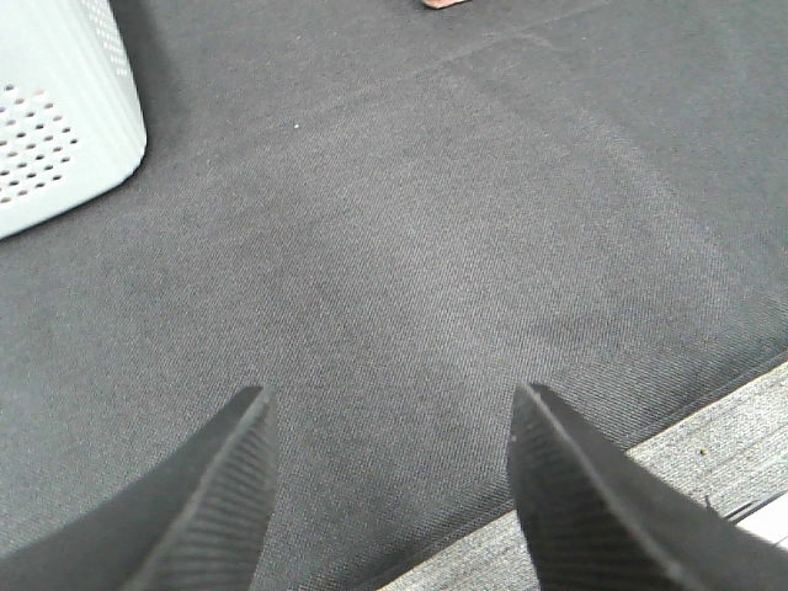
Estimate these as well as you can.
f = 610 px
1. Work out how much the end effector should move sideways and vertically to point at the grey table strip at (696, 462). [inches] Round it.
Shift 6 in right and 5 in down.
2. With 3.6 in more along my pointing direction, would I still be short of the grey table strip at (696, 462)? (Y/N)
Y
